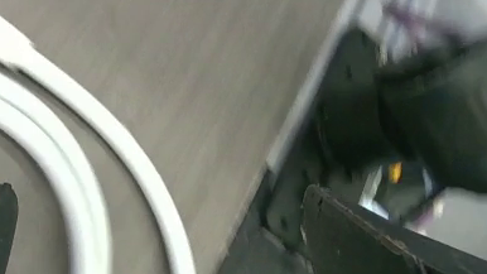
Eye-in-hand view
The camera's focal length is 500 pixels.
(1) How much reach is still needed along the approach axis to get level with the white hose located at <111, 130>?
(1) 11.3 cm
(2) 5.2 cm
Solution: 1
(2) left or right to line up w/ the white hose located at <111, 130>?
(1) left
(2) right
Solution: 1
